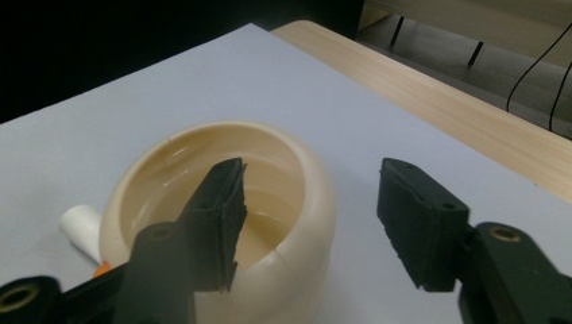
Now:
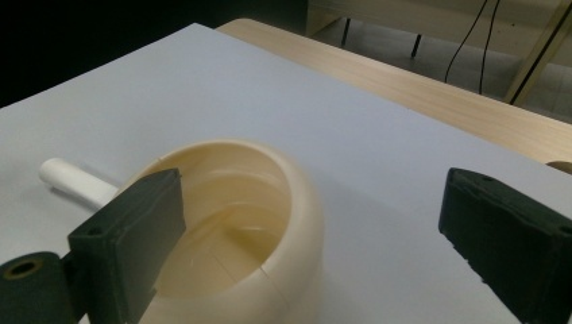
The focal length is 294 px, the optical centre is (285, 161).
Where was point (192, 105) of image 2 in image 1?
hidden
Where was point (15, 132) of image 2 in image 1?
[41, 148]
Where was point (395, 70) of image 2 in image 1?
[499, 114]
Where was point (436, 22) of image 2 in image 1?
[508, 31]
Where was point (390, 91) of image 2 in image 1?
[494, 144]
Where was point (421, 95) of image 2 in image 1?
[538, 155]
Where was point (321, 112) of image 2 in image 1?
hidden
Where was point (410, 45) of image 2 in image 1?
[468, 52]
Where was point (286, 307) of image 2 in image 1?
moved
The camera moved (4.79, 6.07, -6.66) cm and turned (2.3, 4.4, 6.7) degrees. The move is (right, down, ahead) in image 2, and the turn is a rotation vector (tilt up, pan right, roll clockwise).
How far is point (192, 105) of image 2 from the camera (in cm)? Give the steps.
In image 1: hidden, so can't triangulate
Depth by eye: about 34.4 cm
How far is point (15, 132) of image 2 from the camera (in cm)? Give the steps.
In image 1: (41, 148)
Lens distortion: small
Corrected for the turn = (41, 148) rotated by (-2.3, -4.4, -6.7) degrees = (1, 191)
Parallax in y = 191 - 132 = 59 px
Pixels from centre = 191 - 161 = 30 px
Depth = (focal length * move down - pixels from centre * move ahead) / parallax = (294 * 6.07 - 30 * (-6.66)) / 59 = (1784.58 - (-199.8)) / 59 = 1984.38 / 59 = 33.6 cm
